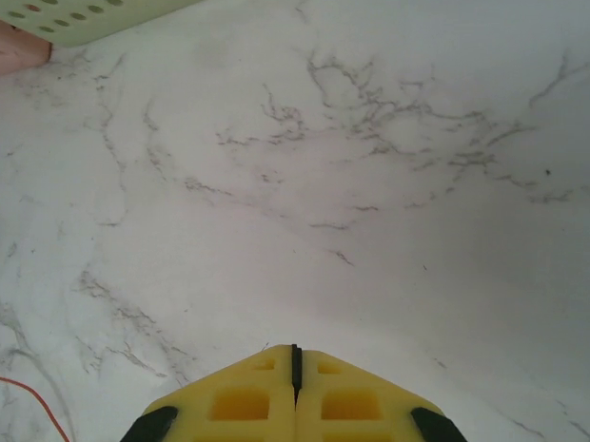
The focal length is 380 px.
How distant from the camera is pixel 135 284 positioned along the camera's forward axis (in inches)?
7.96

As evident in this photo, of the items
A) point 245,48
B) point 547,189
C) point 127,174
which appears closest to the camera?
point 547,189

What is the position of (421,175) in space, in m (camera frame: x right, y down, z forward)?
(0.046, -0.017, 0.138)

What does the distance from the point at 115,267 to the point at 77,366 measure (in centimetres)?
6.7

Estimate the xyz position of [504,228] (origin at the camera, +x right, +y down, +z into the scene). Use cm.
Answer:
(7.0, 0.3, 12.4)

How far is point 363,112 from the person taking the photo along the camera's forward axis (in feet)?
0.493

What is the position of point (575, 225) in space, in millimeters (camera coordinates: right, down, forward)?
(87, 1, 115)

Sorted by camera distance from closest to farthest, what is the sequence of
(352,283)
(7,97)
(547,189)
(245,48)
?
(547,189), (352,283), (245,48), (7,97)

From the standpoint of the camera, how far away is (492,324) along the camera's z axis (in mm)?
123

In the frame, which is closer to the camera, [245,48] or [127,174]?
[245,48]

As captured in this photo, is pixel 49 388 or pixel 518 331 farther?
pixel 49 388

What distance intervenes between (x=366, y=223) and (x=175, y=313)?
0.107 metres

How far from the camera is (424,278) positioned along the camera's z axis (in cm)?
13.4

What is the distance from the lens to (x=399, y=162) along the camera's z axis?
142 mm

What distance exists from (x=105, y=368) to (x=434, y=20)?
23.4 centimetres

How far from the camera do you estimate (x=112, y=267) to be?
0.212m

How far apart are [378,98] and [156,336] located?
156mm

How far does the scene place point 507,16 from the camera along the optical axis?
5.08 inches

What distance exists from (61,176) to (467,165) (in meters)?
0.239

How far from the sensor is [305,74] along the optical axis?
16.4 cm

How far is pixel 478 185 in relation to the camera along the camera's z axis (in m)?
0.129

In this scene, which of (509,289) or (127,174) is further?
(127,174)

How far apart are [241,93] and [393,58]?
0.236 feet
